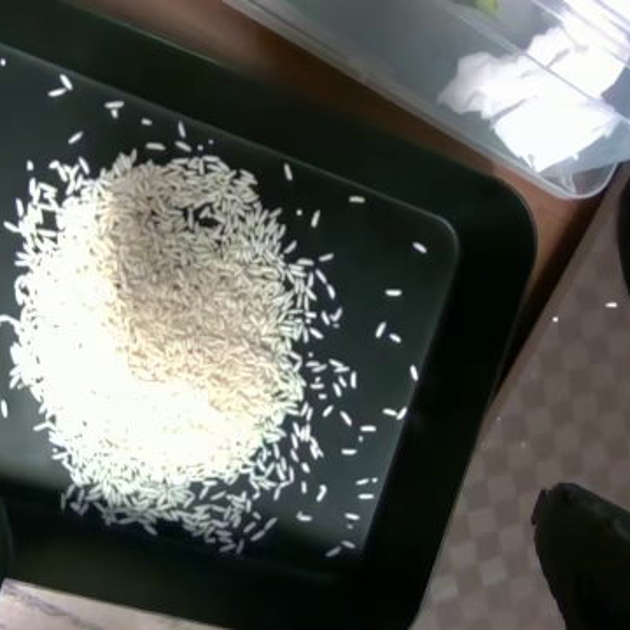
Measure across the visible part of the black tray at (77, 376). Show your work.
Actual size ≈ 19.1 cm
Edge pixels: (32, 581), (152, 41)
Size in pixels = sqrt((152 - 32)^2 + (581 - 41)^2) = 553 px
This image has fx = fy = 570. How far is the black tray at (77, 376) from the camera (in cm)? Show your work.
Depth = focal length * actual size / size in pixels = 570 * 19.1 / 553 = 19.7 cm
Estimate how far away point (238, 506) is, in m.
0.238
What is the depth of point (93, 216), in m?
0.223
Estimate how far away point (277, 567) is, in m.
0.243
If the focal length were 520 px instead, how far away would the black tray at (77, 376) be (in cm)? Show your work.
Depth = focal length * actual size / size in pixels = 520 * 19.1 / 553 = 18.0 cm
